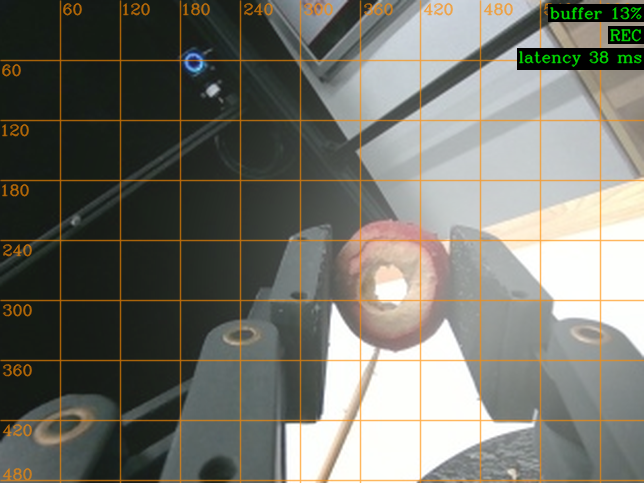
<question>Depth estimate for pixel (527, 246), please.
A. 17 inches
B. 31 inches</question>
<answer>A.</answer>
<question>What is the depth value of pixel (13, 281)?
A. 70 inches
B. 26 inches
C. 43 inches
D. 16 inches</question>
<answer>C.</answer>
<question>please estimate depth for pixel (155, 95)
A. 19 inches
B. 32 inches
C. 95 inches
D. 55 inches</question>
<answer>D.</answer>
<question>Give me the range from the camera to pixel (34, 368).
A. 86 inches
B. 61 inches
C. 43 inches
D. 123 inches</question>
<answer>C.</answer>
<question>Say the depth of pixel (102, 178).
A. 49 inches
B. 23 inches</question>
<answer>A.</answer>
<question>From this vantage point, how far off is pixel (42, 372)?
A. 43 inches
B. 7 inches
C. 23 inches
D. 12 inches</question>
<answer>A.</answer>
